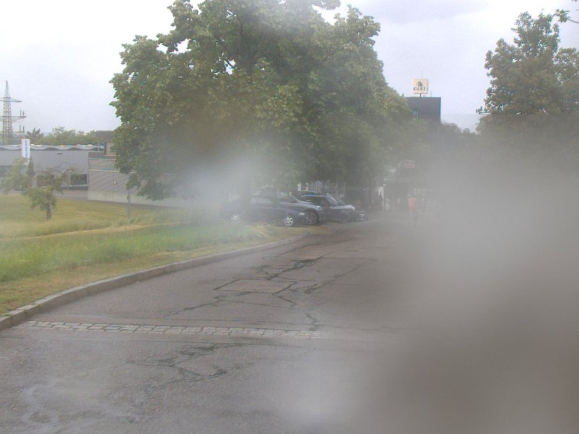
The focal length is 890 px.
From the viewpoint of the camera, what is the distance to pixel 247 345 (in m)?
9.01

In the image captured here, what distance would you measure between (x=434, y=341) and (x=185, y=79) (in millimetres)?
22856

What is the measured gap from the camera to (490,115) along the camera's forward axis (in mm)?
32048

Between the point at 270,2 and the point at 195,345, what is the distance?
24.9 meters

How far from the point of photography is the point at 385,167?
69175mm

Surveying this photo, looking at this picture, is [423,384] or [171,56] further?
[171,56]

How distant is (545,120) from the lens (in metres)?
30.3

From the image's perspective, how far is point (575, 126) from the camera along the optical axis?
95.8 ft

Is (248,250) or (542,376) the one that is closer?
(542,376)

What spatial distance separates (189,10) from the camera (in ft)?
97.7

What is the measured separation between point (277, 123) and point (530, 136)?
9.53m

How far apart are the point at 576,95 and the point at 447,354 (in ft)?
75.5

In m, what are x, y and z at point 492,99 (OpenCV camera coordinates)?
(7.38, -4.05, 32.09)

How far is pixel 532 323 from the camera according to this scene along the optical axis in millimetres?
11389

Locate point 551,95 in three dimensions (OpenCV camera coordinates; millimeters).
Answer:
(8936, -3934, 29942)

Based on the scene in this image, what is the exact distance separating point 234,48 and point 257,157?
3.94 metres

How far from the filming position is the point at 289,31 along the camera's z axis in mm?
31269

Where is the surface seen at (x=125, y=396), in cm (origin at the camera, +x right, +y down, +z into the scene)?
(-124, 130, 684)

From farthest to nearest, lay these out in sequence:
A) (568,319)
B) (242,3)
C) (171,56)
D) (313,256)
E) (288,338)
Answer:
(171,56)
(242,3)
(313,256)
(568,319)
(288,338)

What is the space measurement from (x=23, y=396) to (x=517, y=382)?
413cm

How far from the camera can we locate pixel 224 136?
2902 centimetres

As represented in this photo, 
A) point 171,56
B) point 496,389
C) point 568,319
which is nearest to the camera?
point 496,389

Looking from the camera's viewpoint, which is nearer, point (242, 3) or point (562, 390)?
point (562, 390)
